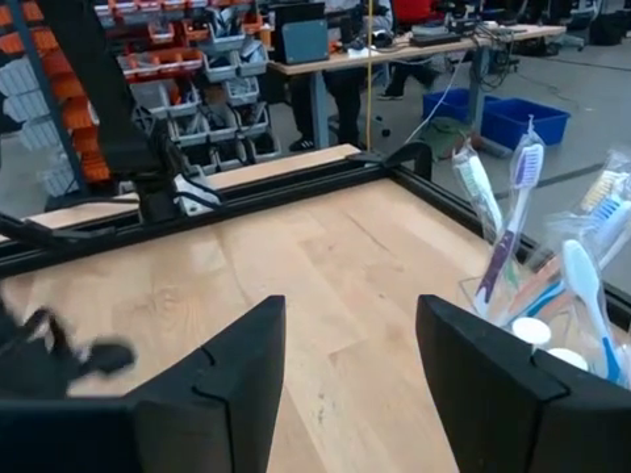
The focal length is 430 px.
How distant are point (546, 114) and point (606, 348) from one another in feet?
10.567

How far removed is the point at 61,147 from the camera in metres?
2.366

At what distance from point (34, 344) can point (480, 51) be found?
3.108 meters

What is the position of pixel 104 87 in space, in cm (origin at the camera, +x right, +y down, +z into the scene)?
(-23.5, -16.6, 46.7)

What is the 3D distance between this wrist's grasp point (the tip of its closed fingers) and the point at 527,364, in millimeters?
48

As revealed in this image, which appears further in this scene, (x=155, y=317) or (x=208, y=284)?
(x=208, y=284)

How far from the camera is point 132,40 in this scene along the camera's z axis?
6.436 ft

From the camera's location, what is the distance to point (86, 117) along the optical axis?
2285 millimetres

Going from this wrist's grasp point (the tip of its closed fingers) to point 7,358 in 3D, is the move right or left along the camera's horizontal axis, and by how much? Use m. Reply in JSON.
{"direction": "left", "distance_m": 0.171}

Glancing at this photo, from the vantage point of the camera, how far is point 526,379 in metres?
0.063

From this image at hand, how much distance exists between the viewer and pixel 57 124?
2.272 metres

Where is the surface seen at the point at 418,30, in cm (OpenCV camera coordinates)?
(61.1, -122.1, 252.2)

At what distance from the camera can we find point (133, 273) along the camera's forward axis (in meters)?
0.521

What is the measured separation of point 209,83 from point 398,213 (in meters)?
1.785

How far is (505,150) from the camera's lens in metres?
2.913

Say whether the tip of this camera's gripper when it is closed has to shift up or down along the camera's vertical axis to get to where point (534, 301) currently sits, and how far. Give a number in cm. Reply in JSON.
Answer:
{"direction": "down", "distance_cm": 2.6}

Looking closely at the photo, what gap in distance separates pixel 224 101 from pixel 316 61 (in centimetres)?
51.3

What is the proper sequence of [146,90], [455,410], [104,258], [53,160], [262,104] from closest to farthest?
[455,410], [104,258], [146,90], [262,104], [53,160]

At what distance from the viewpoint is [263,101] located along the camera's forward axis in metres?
2.210

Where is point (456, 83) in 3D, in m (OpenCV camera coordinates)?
(1.154, -1.252, 3.479)

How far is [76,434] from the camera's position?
0.035 m

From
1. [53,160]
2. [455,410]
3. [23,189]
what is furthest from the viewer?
[23,189]

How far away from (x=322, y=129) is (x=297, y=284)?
223.2cm

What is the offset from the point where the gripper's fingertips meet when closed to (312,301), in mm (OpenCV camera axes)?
(-13, 50, 343)

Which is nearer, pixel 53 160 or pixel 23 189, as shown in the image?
pixel 53 160

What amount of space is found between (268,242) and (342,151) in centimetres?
30.4
